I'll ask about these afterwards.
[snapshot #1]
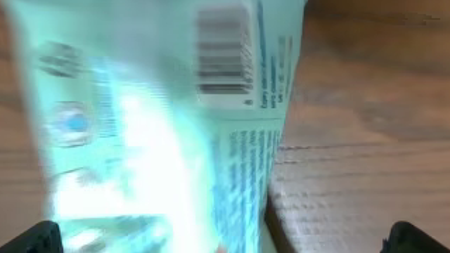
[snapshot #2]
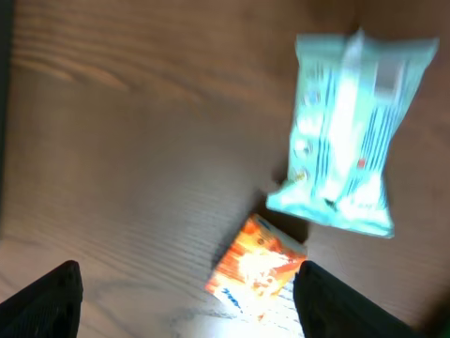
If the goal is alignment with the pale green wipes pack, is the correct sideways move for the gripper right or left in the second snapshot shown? right
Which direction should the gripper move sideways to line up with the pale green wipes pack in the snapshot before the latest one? left
